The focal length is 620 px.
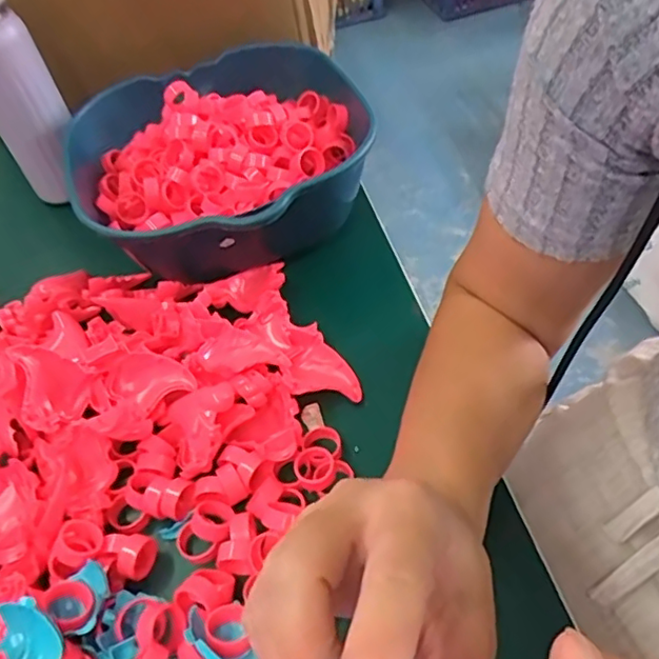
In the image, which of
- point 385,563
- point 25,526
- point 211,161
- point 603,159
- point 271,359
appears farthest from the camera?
point 211,161

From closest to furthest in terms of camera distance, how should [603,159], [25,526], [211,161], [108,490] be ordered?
[603,159] → [25,526] → [108,490] → [211,161]

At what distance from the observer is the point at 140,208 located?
0.52 metres

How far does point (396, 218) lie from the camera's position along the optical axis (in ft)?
5.32

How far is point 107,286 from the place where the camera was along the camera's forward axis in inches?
19.84

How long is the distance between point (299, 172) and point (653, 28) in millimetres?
326

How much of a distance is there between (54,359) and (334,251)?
0.24m

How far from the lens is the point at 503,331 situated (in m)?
0.38

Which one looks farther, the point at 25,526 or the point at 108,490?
the point at 108,490

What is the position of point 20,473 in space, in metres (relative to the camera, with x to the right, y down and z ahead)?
(-0.197, 0.092, 0.399)

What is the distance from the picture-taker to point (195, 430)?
1.321 ft

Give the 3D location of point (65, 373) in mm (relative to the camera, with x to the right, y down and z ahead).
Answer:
(-182, 30, 430)

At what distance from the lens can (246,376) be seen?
42.2cm

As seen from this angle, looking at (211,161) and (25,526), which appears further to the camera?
(211,161)

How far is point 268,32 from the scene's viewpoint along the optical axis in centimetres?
91.3

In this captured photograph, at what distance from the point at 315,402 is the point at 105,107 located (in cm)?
37.0

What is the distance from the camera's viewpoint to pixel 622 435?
1.340 feet

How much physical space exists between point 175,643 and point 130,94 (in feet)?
1.63

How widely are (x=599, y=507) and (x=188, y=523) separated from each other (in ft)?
0.87

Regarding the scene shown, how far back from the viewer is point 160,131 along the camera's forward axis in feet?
1.82

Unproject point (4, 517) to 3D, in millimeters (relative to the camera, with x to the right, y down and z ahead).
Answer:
(-203, 117, 390)

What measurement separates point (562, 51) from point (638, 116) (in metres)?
0.04

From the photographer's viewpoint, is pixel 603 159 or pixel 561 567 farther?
pixel 561 567
